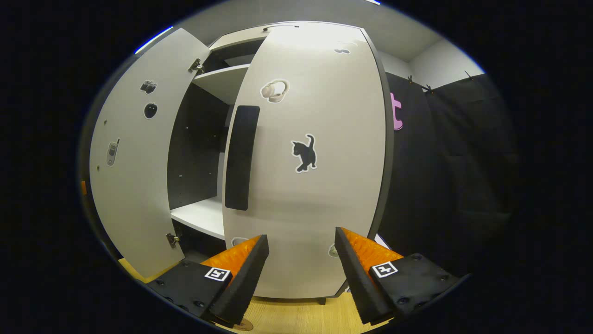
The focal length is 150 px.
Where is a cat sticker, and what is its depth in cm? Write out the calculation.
Location: (303, 151)
Edges: (292, 154), (315, 152)
Size in the image = √((315 − 292)² + (154 − 152)²) = 23 px
Real size ≈ 2.9 cm
Distance = focal length × real size ÷ size in the image = 150 × 2.9 ÷ 23 = 18.9 cm
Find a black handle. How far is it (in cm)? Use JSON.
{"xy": [239, 136], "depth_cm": 15.0}
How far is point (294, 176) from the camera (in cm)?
19.0
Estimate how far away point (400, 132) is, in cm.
71.8
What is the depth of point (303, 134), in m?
0.19
